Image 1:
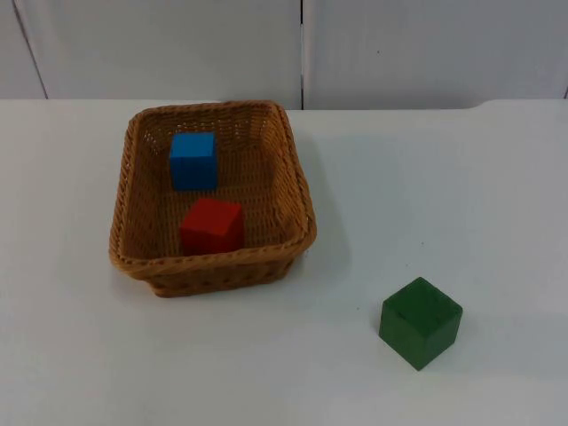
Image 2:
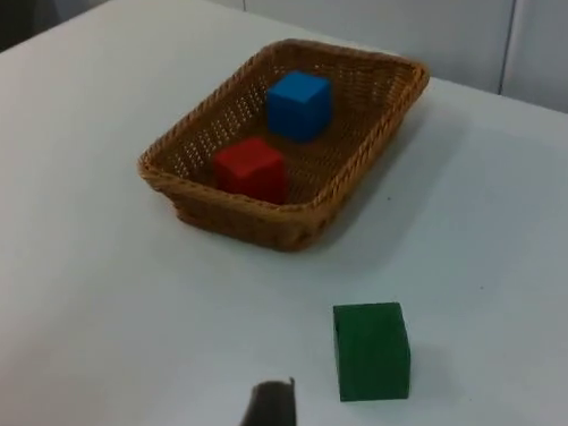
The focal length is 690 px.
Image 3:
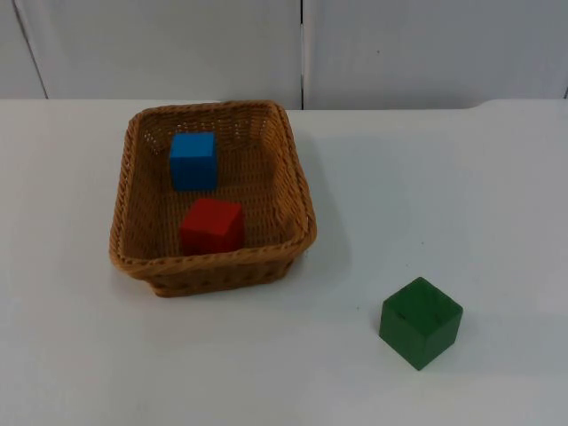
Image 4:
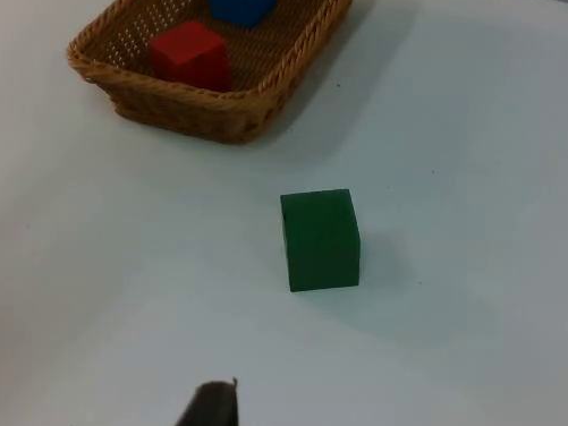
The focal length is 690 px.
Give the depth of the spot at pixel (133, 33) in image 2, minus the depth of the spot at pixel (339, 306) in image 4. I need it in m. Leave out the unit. 0.524
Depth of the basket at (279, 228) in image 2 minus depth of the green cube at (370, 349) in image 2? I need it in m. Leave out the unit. 0.123
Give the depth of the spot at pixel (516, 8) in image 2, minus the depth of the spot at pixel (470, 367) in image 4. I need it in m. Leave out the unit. 0.332
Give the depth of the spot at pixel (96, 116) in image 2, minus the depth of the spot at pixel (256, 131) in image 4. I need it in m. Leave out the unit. 0.240
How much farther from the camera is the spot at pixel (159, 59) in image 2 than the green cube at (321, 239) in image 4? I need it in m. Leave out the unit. 0.477
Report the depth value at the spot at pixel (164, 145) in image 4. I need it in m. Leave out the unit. 0.597
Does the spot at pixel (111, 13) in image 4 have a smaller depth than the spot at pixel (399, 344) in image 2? no
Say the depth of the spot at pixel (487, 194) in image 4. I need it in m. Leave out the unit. 0.541
